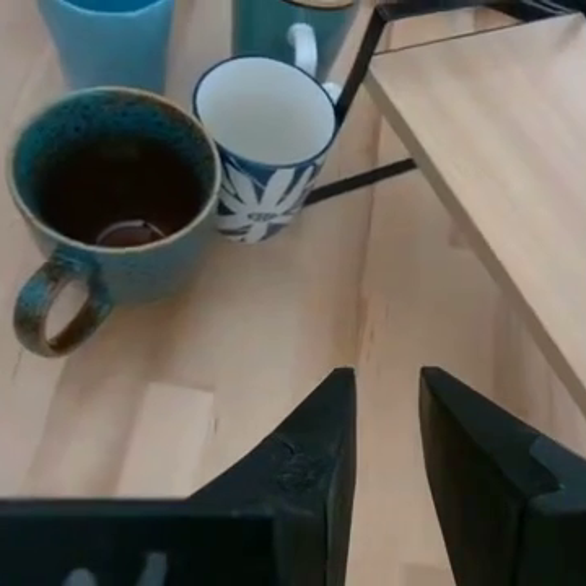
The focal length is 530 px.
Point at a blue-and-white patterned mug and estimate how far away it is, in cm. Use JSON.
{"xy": [266, 108], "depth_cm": 32.1}
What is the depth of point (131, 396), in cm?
32.6
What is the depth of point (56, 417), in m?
0.309
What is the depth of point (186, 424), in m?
0.330
